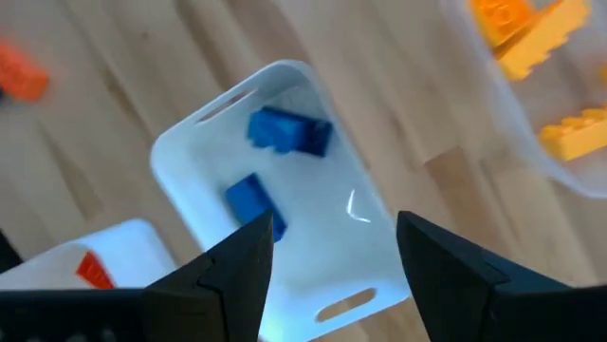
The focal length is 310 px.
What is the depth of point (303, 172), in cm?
29.7
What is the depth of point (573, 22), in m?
0.23
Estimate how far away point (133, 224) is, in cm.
31.3
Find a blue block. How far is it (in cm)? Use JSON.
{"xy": [248, 198], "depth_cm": 27.5}
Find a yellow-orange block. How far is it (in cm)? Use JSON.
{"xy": [570, 139], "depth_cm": 23.7}
